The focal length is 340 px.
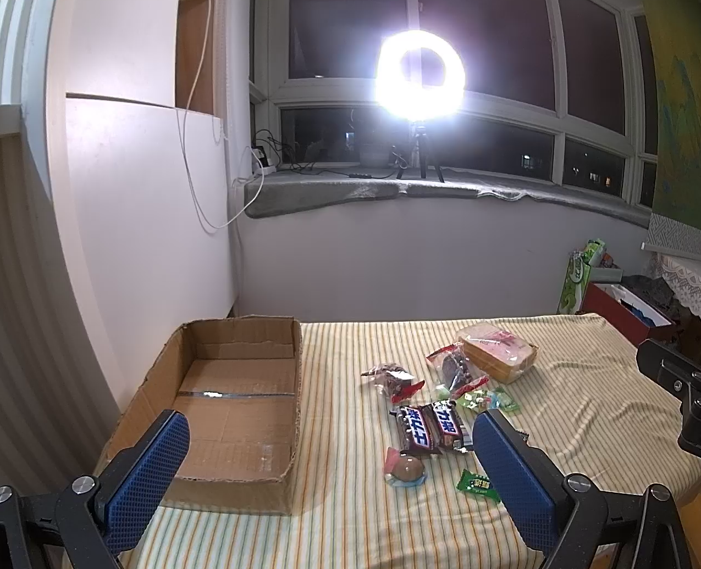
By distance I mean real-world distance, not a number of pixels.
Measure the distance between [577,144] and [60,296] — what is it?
7.460ft

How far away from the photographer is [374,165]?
1.45 m

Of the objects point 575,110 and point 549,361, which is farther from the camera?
point 575,110

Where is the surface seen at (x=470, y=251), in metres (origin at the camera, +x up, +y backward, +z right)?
(0.102, -0.967, 0.358)

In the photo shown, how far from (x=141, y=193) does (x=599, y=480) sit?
68.4cm

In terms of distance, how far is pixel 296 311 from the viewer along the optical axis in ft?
3.29

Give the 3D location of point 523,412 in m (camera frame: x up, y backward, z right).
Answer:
(-0.151, -0.354, 0.214)

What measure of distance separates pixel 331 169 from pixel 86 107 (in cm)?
121.1

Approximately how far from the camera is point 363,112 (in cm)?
148.5

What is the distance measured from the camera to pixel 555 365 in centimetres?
43.3

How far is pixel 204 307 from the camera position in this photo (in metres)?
0.69

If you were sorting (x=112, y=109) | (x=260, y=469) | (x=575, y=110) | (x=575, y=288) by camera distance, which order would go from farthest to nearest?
(x=575, y=110)
(x=575, y=288)
(x=112, y=109)
(x=260, y=469)

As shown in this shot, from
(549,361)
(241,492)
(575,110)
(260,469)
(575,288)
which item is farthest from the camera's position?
(575,110)

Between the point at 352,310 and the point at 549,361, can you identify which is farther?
the point at 352,310

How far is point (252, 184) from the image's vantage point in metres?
0.86

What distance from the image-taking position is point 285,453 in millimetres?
301

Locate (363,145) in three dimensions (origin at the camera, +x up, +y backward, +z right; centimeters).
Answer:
(63.9, -146.5, 6.6)

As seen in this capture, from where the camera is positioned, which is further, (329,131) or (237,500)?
(329,131)

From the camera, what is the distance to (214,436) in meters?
0.31

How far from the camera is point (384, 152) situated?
144.4 cm

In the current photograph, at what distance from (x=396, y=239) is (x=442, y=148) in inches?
35.98

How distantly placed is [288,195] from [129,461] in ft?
2.83

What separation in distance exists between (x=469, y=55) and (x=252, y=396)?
1841 millimetres
